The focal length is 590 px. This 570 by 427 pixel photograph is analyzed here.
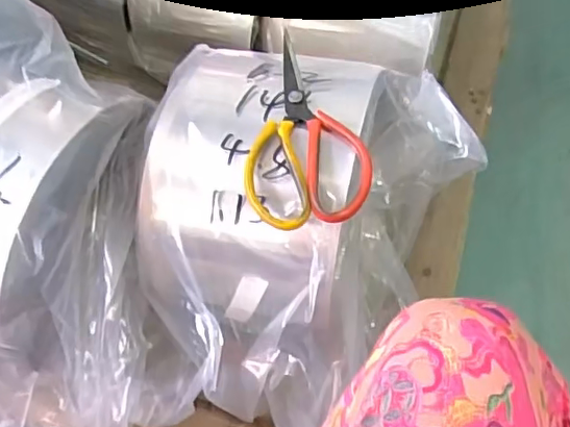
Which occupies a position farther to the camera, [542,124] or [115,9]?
[542,124]

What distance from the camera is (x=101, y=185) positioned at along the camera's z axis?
0.485 metres

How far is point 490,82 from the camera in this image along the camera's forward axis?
730 millimetres

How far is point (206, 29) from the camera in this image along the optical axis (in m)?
0.648

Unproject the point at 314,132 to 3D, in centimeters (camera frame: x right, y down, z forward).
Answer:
(2.2, -6.0, 43.8)

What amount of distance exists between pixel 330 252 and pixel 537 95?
0.679 m

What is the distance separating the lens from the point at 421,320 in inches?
13.49

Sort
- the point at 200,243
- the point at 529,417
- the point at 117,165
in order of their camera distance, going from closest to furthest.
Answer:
the point at 529,417 < the point at 200,243 < the point at 117,165

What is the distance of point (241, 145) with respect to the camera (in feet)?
1.475

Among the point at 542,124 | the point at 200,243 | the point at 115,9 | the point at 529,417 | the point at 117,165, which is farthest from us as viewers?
the point at 542,124

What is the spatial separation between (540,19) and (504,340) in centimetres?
84.1

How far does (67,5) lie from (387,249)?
48.1 cm

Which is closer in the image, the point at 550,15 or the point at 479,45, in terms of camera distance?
the point at 479,45

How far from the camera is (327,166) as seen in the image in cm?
43.9

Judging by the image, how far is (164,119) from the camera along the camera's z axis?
18.69 inches

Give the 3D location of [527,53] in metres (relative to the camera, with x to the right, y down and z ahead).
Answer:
(0.409, -0.270, 0.977)

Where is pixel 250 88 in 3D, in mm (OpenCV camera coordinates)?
(-27, -100, 474)

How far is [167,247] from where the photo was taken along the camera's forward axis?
449 millimetres

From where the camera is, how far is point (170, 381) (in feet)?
1.624

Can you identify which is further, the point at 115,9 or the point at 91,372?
the point at 115,9

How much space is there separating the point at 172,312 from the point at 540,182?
0.624 metres

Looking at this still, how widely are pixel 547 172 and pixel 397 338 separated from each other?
2.099 feet

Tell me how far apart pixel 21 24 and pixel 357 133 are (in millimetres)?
268
